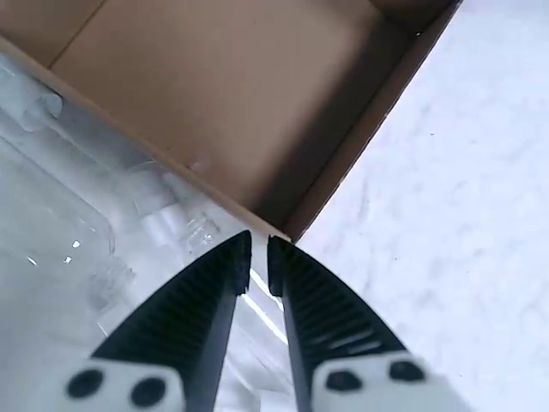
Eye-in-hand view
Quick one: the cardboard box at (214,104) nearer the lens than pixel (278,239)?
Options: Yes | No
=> No
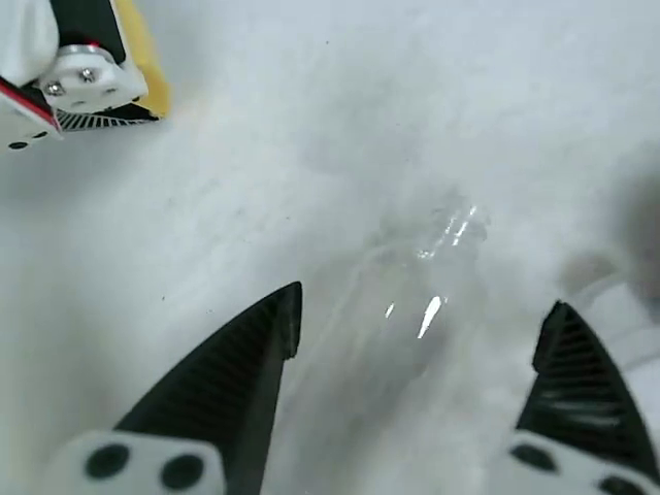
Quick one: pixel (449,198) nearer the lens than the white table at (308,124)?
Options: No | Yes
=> Yes
